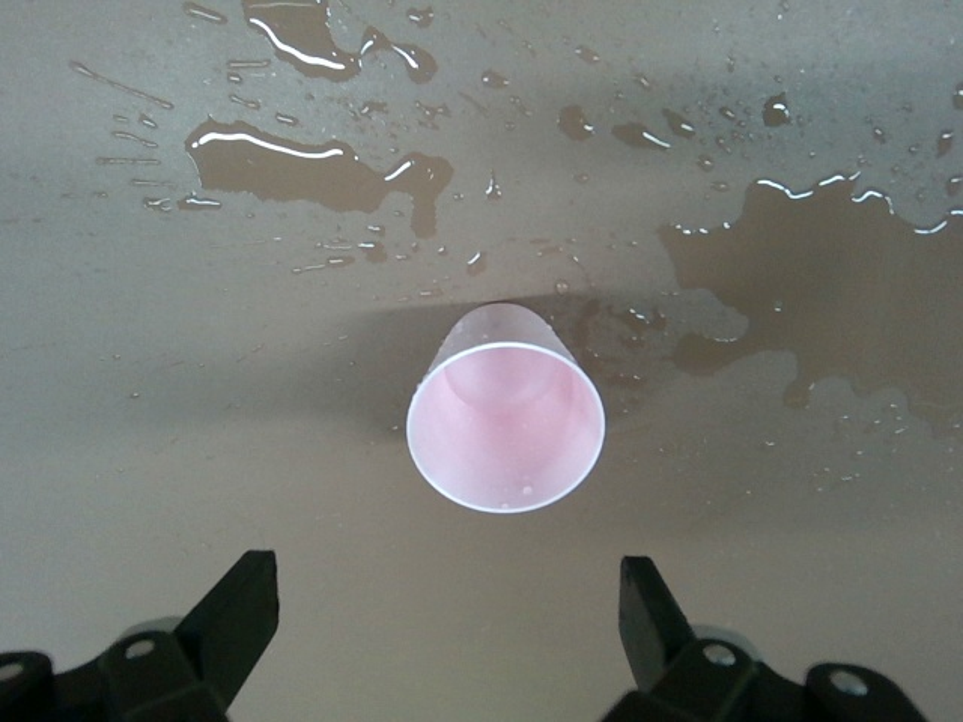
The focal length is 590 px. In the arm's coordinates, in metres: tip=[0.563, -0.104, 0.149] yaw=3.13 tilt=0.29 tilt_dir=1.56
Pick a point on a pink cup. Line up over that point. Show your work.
Pink cup: at (506, 414)
Going straight down, the gripper lands at: (464, 376)
Offset right in the picture ≈ 0.021 m
Offset up in the picture ≈ -0.019 m
Picture right, in the arm's axes = (cos(yaw), sin(yaw)) = (cos(3.13), sin(3.13)) = (-1.000, 0.012)
Picture up, in the arm's axes = (-sin(yaw), cos(yaw)) = (-0.012, -1.000)
Move = offset right × picture right + offset up × picture up = 0.021 × (-1.000, 0.012) + (-0.019) × (-0.012, -1.000) = (-0.021, 0.019) m
New position = tip + move = (0.563, -0.104) + (-0.021, 0.019) = (0.542, -0.085) m
Distance to move = √((-0.021)² + 0.019²) = 0.028 m
Lined up already (within 0.02 m)? 0.028 ≥ 0.02, so no
